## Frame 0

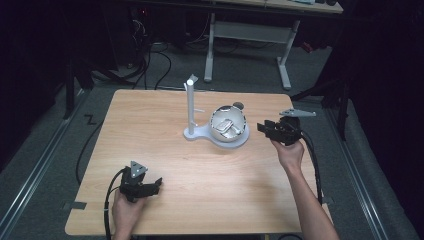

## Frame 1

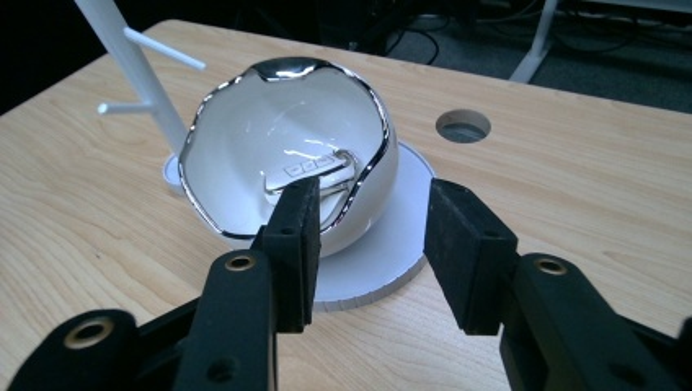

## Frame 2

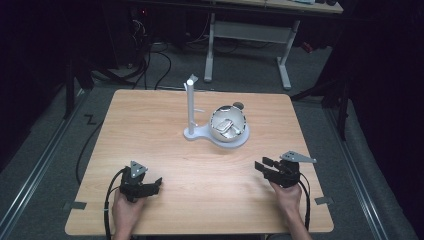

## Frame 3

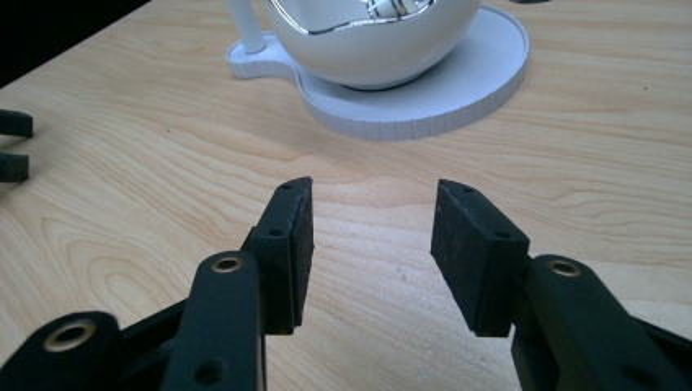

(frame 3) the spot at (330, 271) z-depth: 17.5 cm
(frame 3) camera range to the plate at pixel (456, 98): 21.6 cm
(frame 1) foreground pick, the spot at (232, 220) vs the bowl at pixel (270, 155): The spot at (232, 220)
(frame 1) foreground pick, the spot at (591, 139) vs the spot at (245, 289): The spot at (245, 289)
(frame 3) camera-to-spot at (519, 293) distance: 7.2 cm
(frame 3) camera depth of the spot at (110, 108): 34.4 cm
